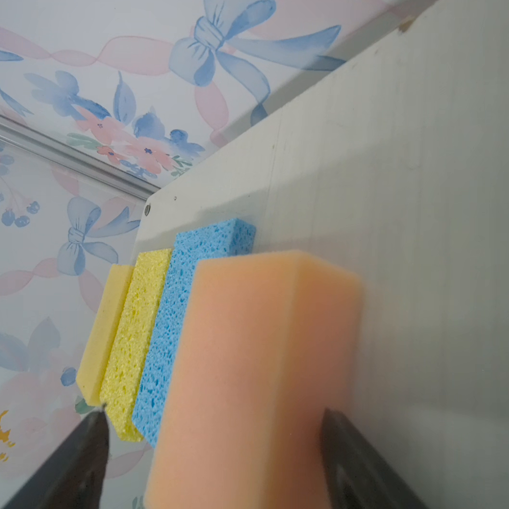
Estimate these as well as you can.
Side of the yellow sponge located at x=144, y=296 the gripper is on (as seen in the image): right
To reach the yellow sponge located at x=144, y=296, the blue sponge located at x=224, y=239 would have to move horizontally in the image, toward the left.
